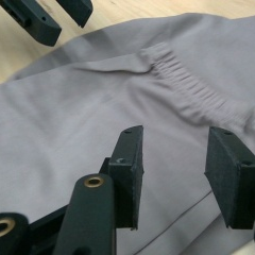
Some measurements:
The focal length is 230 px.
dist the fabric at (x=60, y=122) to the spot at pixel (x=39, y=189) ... 5.9 centimeters.
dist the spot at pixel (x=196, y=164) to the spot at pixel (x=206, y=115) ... 4.9 centimeters.
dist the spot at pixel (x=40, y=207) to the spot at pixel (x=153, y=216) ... 7.6 centimeters.
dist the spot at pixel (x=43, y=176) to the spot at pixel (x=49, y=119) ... 5.4 centimeters.
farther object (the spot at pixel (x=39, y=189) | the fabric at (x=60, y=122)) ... The fabric at (x=60, y=122).
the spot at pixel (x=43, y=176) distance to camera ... 17.4 centimeters.
